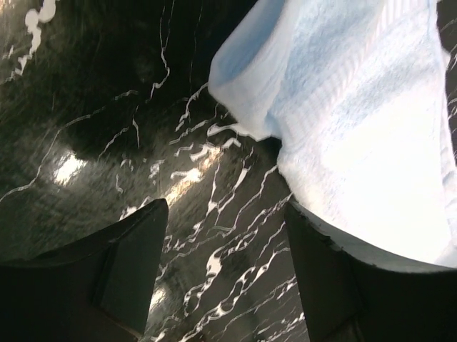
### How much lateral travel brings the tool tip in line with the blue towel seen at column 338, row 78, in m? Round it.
Looks like 0.07 meters to the right.

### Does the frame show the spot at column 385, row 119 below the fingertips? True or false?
False.

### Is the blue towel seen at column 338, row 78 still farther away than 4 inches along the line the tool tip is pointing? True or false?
False

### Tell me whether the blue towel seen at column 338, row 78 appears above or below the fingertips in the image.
The blue towel seen at column 338, row 78 appears above the fingertips in the image.

